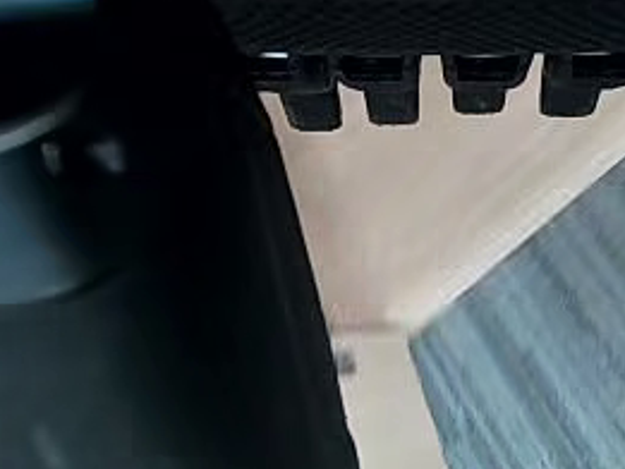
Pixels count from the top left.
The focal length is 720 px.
Would you say the surface at [619, 336] or the surface at [463, 307] is farther from the camera?
The surface at [463, 307]
Is the surface at [504, 458] out past 0.31 meters from the camera?
Yes
What's the depth of the surface at [393, 22] in this frame? Give it in m.
Around 0.070 meters
Find the depth of the surface at [513, 185]. Give it in m.
Around 0.624 meters
What's the z-distance of the surface at [487, 17] from the camera? Give it in m.
Around 0.069 meters
